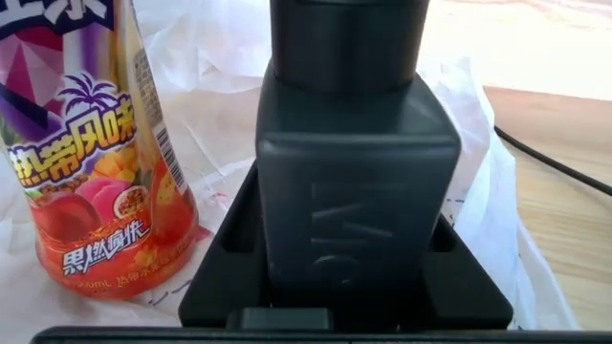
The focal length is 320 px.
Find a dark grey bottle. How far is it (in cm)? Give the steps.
Location: (360, 141)
Opposite edges: (256, 152), (459, 152)
Apparent size = 459 - 256 = 203 px
Real size ~ 3.5 cm
Distance from the camera = focal length * real size / apparent size = 320 * 3.5 / 203 = 5.5 cm
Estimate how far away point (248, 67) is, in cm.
22.8
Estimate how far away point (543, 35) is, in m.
0.322
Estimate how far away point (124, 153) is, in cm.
11.3
